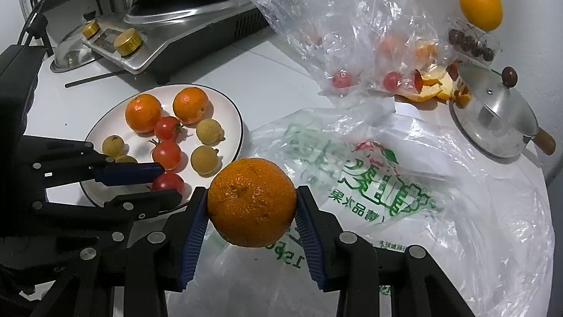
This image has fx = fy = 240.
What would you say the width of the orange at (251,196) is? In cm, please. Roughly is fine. 4
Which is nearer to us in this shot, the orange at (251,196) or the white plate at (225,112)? orange
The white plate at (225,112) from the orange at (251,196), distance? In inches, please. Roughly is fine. 6
